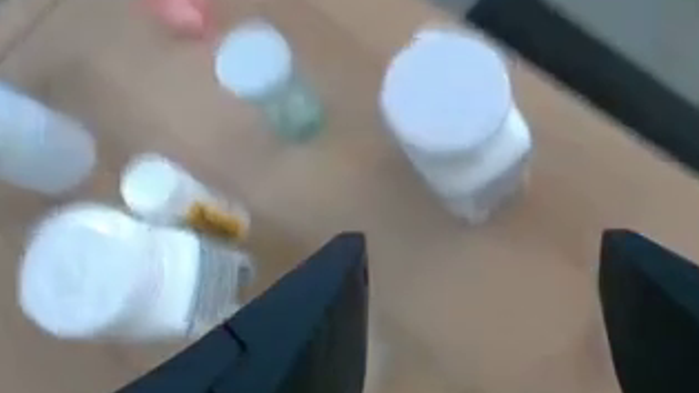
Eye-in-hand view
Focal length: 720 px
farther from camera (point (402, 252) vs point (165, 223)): Point (402, 252).
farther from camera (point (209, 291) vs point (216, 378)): Point (209, 291).
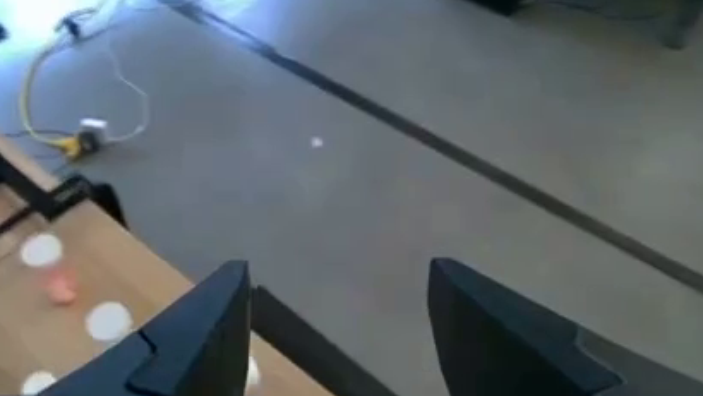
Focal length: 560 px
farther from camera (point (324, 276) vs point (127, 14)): Point (127, 14).
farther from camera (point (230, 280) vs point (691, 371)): Point (691, 371).
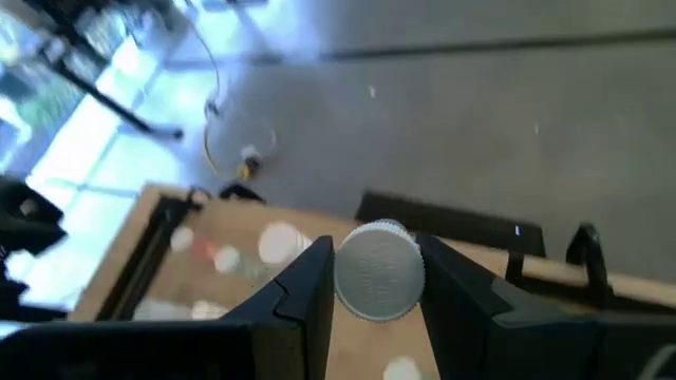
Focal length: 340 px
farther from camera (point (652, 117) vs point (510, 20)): Point (510, 20).
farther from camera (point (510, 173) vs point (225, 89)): Point (225, 89).
